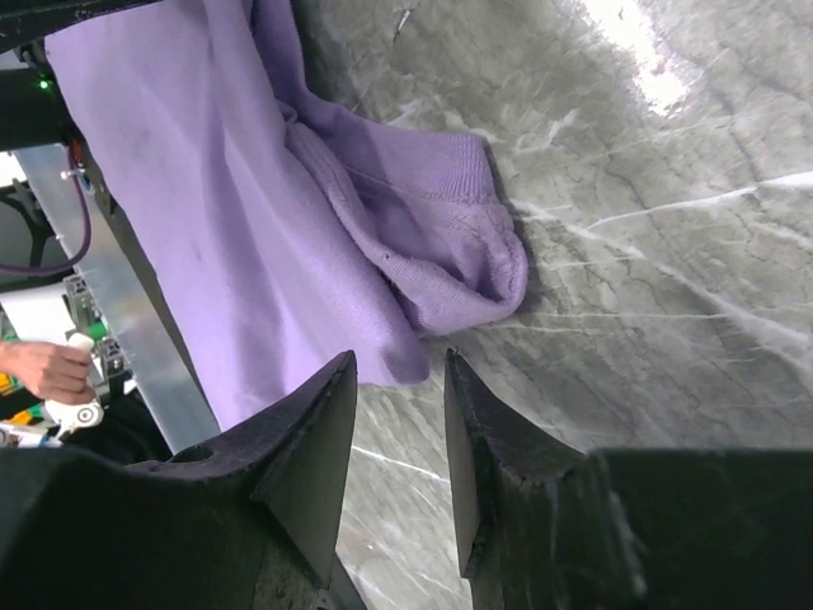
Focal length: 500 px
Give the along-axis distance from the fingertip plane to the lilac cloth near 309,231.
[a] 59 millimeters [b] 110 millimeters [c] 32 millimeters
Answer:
c
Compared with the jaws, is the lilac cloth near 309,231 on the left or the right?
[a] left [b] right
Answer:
a
